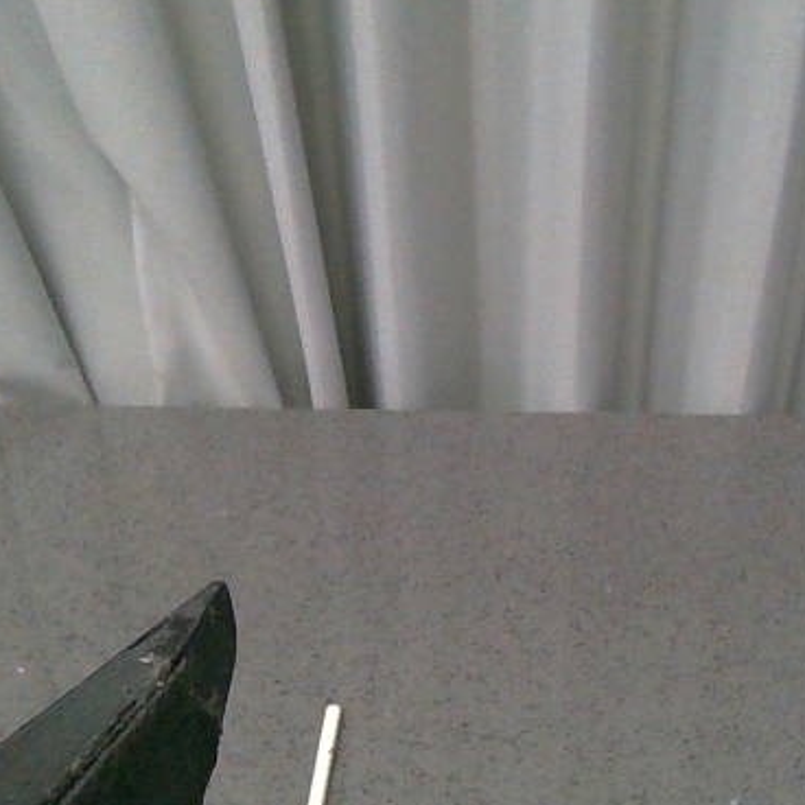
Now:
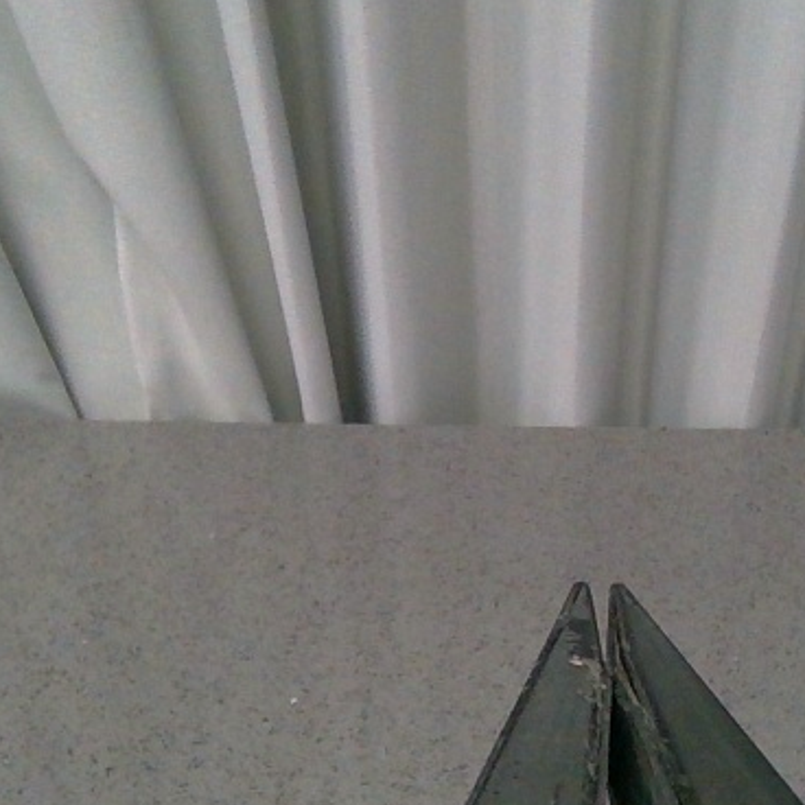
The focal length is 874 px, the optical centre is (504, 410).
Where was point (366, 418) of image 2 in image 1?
[372, 403]
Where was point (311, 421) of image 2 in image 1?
[320, 406]
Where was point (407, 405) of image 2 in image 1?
[413, 391]
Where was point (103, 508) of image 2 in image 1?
[120, 487]
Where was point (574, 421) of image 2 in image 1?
[574, 406]
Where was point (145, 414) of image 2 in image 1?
[159, 399]
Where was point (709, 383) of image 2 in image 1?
[706, 370]
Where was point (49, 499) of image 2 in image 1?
[67, 479]
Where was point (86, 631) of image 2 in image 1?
[105, 600]
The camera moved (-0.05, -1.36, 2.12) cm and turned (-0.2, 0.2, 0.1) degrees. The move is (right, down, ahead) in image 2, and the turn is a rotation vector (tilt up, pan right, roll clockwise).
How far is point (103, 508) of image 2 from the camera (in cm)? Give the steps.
Match in image 1: (120, 487)
Lens distortion: small
Without the rotation = (120, 487) rotated by (0.2, -0.2, -0.1) degrees = (117, 485)
Disparity in y = 485 − 508 = -23 px
Pixels from centre = 485 − 410 = 75 px
Depth = (focal length × move down − pixels from centre × move ahead) / disparity = (874 × (-1.36) − 75 × 2.12) / (-23) = (-1188.64 − 159) / (-23) = -1347.64 / (-23) = 58.6 cm
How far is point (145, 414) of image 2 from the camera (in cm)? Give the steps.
Match in image 1: (159, 399)
Lens distortion: small
Without the rotation = (159, 399) rotated by (0.2, -0.2, -0.1) degrees = (155, 397)
Disparity in y = 397 − 414 = -17 px
Pixels from centre = 397 − 410 = -13 px
Depth = (focal length × move down − pixels from centre × move ahead) / disparity = (874 × (-1.36) − (-13) × 2.12) / (-17) = (-1188.64 − (-27.56)) / (-17) = -1161.08 / (-17) = 68.3 cm
